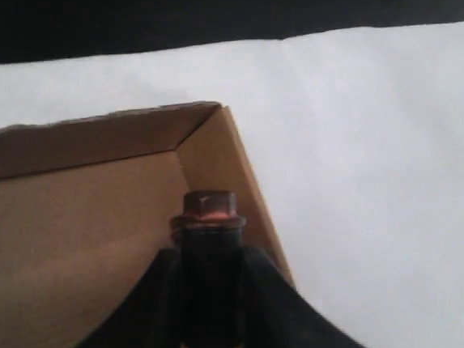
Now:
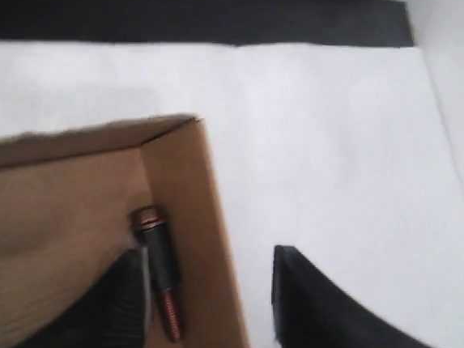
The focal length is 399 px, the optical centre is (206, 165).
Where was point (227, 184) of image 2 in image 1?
[284, 187]
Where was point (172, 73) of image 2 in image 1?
[207, 73]
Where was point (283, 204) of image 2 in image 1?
[359, 207]
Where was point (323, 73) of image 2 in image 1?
[396, 56]
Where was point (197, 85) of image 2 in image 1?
[238, 82]
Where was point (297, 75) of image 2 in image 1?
[361, 62]
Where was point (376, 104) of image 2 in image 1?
out of view
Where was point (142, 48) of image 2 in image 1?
[171, 52]
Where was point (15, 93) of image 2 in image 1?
[40, 106]
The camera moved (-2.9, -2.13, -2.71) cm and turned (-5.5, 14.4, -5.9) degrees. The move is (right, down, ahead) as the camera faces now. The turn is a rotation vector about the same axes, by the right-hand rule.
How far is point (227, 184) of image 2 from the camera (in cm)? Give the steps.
Match in image 1: (284, 187)
Lens distortion: small
With the camera's turn undone = (284, 187) rotated by (5.5, -14.4, 5.9) degrees = (182, 151)
Shift in x = 182 - 227 = -45 px
Pixels from centre = 182 - 206 = -24 px
Depth = (focal length * move right - pixels from centre * move ahead) / shift = (399 * (-2.9) - (-24) * (-2.71)) / (-45) = (-1157.1 - 65.04) / (-45) = -1222.14 / (-45) = 27.2 cm
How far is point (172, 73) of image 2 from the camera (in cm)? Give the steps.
Match in image 1: (207, 73)
Lens distortion: small
With the camera's turn undone = (207, 73) rotated by (5.5, -14.4, 5.9) degrees = (116, 23)
Shift in x = 116 - 172 = -56 px
Pixels from centre = 116 - 206 = -90 px
Depth = (focal length * move right - pixels from centre * move ahead) / shift = (399 * (-2.9) - (-90) * (-2.71)) / (-56) = (-1157.1 - 243.9) / (-56) = -1401 / (-56) = 25.0 cm
